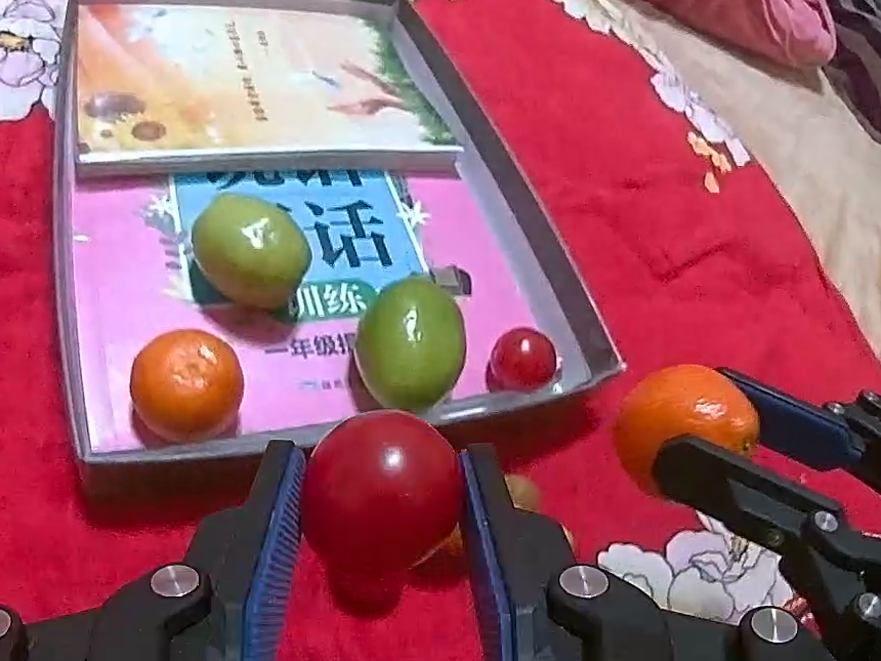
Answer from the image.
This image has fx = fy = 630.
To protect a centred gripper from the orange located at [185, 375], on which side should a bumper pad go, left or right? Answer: Left
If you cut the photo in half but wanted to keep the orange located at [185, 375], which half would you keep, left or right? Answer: Left
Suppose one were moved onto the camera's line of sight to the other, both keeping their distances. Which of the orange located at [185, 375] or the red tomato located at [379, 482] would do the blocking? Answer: The red tomato
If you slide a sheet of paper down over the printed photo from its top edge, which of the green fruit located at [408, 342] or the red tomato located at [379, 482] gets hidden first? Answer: The green fruit
